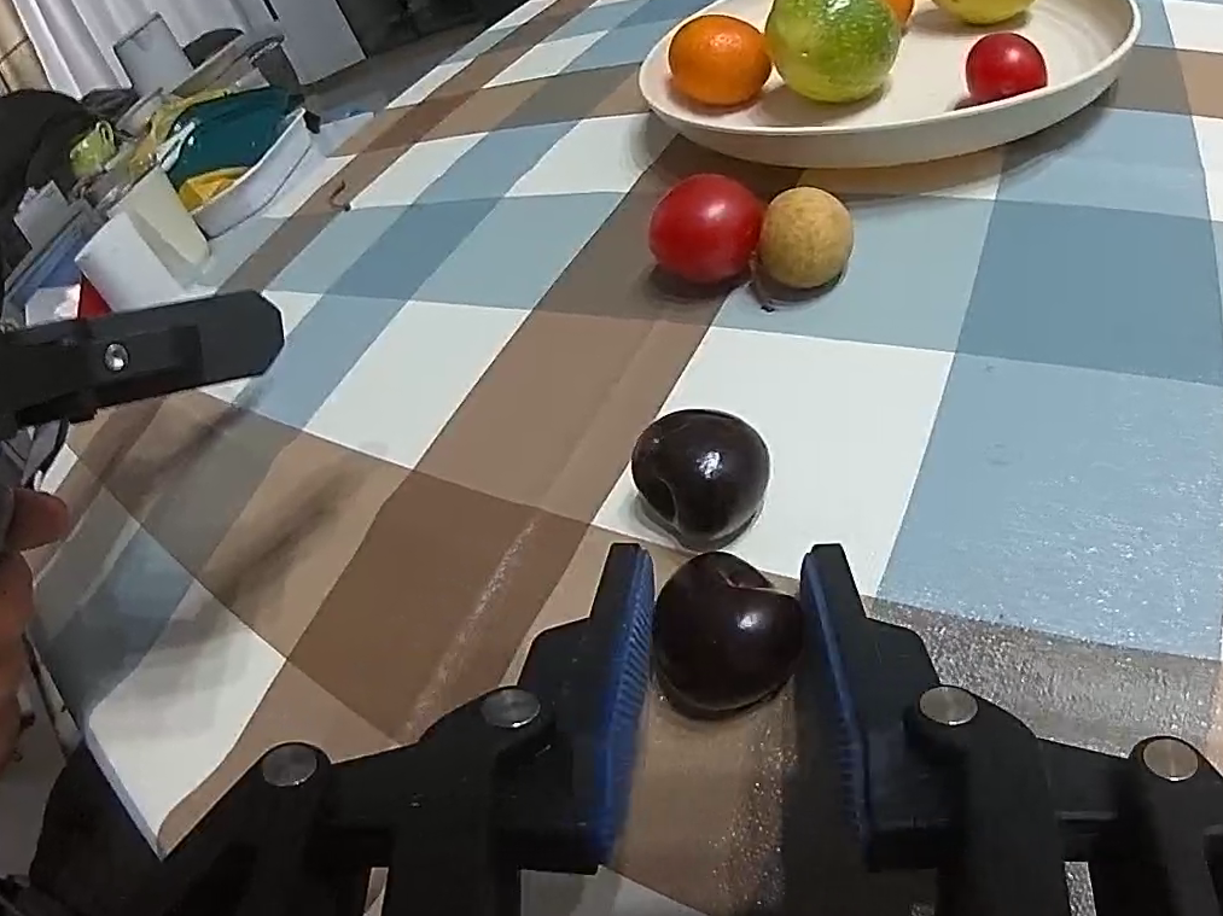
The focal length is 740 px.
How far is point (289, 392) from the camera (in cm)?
24.6
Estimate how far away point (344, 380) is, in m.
0.238
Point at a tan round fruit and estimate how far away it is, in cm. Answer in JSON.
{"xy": [805, 246], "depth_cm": 18.2}
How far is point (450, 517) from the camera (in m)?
0.178
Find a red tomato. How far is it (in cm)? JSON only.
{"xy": [704, 229], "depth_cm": 19.3}
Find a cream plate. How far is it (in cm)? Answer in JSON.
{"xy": [1081, 17], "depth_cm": 25.5}
